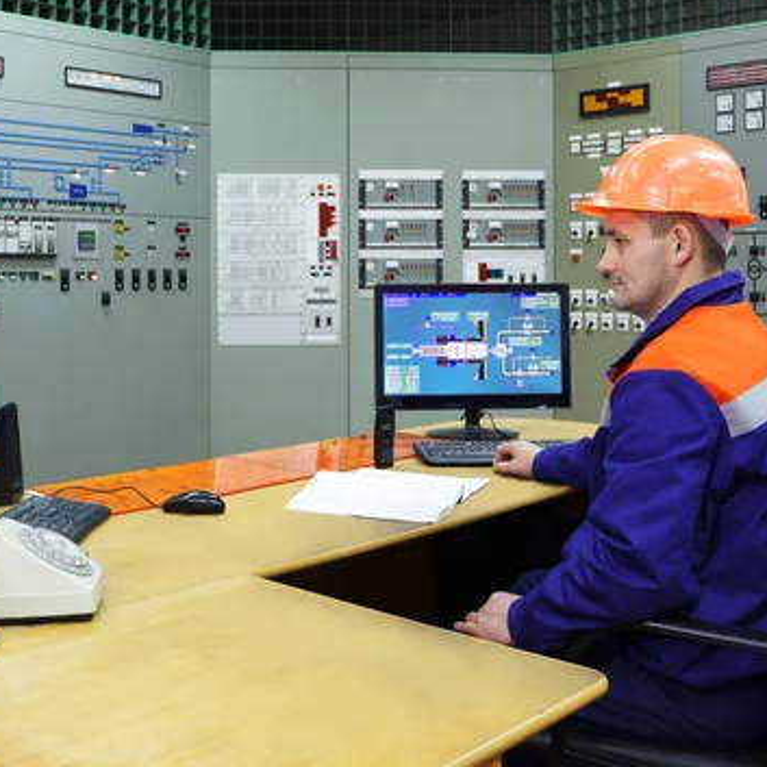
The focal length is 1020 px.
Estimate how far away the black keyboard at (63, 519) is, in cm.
193.1
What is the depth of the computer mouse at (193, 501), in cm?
206.6
